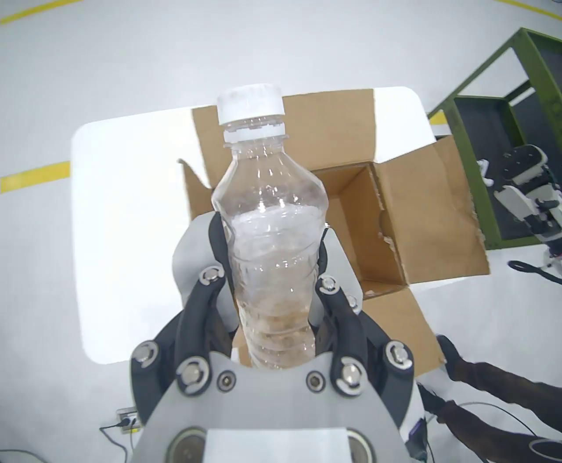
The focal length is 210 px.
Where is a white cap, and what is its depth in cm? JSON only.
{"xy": [258, 100], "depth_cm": 9.6}
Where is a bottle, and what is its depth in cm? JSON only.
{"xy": [272, 204], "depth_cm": 10.7}
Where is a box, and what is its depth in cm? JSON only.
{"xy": [402, 219], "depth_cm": 36.8}
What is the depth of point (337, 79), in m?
1.345
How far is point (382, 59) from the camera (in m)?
1.422
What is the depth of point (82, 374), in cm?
90.9
